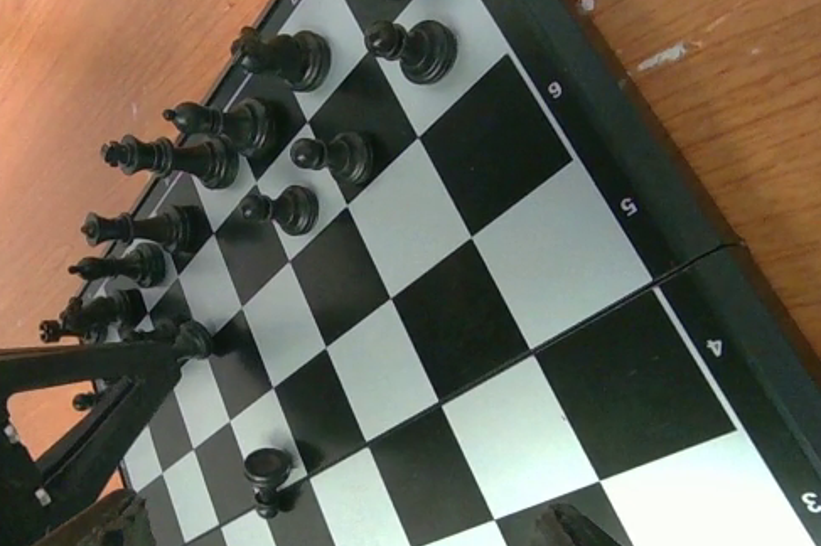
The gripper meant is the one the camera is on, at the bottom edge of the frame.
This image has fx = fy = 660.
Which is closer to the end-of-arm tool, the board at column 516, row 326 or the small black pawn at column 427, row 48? board
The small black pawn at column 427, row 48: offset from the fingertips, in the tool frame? right 1.9 cm; up 5.3 cm; forward 10.3 cm
